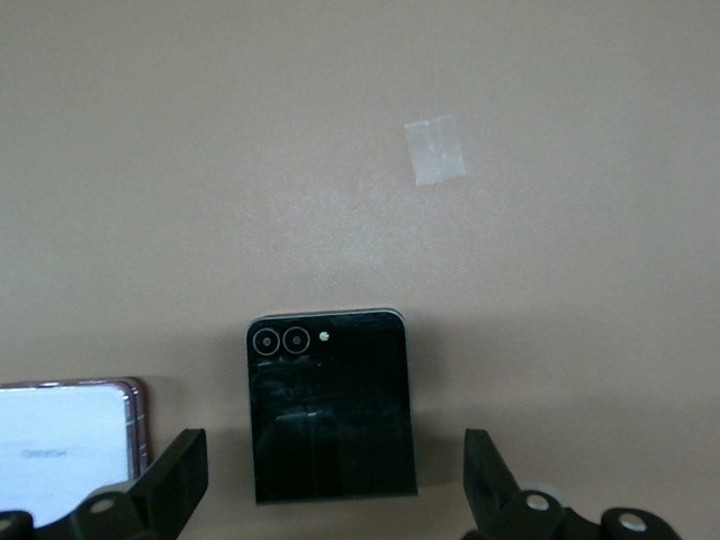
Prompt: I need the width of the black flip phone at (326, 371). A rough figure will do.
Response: Somewhere near 0.07 meters.

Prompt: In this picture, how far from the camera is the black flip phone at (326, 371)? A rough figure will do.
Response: Approximately 0.18 meters.

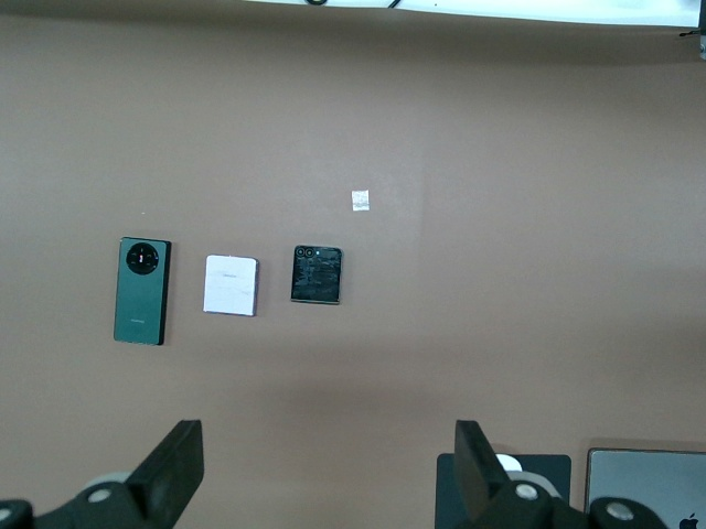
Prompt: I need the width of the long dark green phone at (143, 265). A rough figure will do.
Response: Somewhere near 0.07 meters.

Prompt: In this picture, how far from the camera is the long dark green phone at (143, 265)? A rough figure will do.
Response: Approximately 0.63 meters.

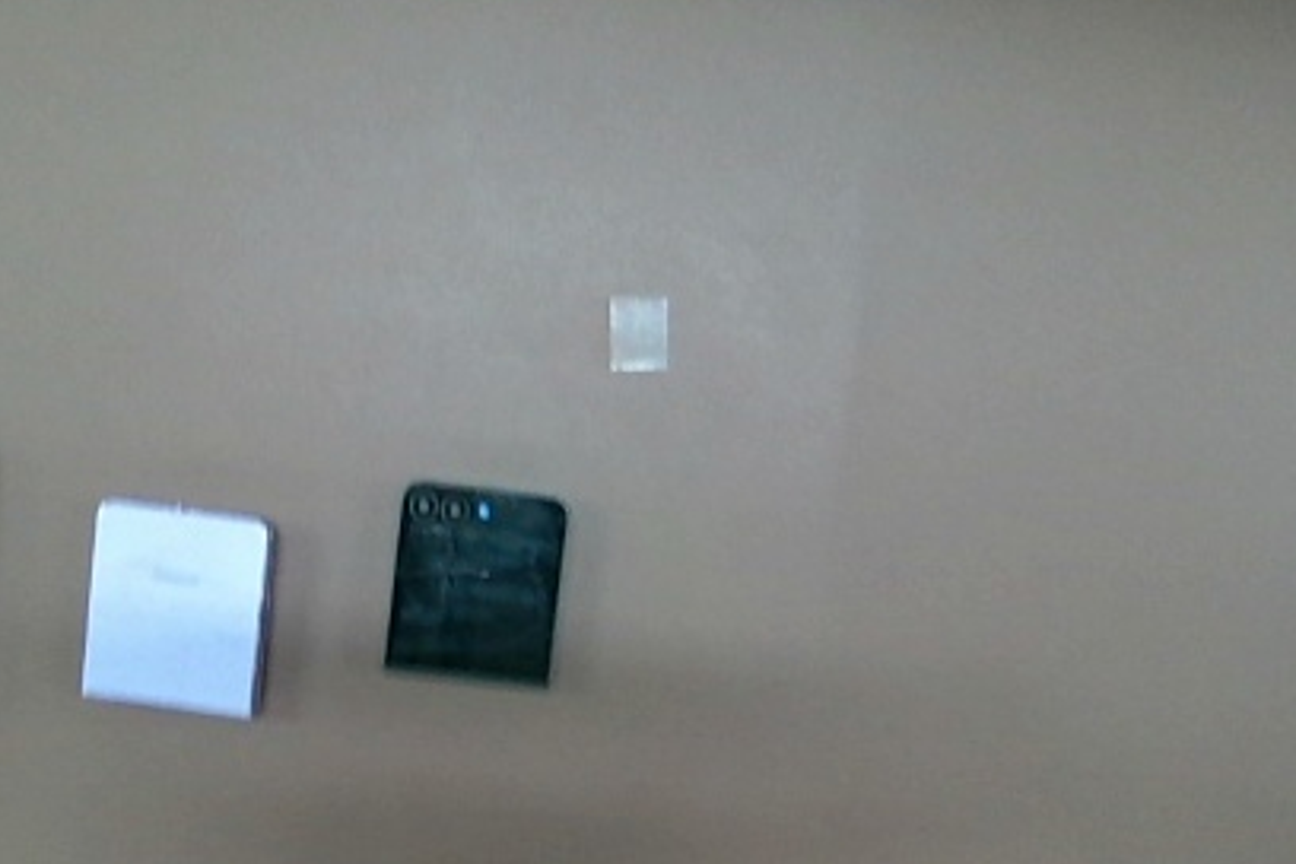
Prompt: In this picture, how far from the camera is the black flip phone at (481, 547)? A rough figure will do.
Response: Approximately 0.53 meters.

